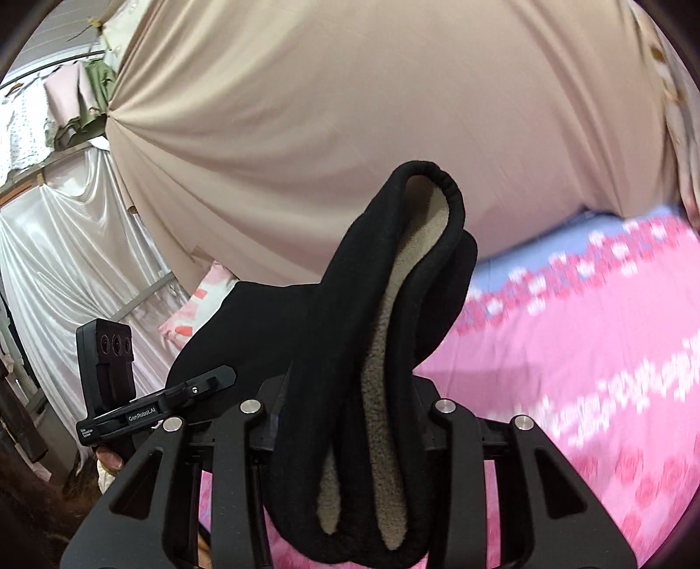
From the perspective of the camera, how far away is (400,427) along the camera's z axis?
7.0cm

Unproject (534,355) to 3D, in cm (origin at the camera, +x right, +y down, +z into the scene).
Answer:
(26.0, 9.4, 30.2)

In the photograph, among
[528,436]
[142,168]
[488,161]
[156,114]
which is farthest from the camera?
[142,168]

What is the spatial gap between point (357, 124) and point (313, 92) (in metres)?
0.098

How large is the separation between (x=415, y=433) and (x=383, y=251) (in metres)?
0.061

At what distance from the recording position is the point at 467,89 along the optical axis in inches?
11.95

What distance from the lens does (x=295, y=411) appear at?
0.072 metres

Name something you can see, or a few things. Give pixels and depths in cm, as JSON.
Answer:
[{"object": "beige curtain", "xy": [350, 110], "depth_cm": 37.4}]

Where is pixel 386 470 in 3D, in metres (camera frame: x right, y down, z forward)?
(0.011, 0.053, 0.065)

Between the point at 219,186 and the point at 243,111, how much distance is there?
9.10 inches

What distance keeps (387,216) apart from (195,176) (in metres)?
0.712

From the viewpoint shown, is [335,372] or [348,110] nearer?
[335,372]

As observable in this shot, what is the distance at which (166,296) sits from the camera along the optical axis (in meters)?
0.880

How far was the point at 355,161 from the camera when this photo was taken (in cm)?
43.5

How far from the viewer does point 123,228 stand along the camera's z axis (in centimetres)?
76.7

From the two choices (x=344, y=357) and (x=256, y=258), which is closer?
(x=344, y=357)

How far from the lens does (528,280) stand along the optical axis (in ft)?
1.373

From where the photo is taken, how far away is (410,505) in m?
0.053
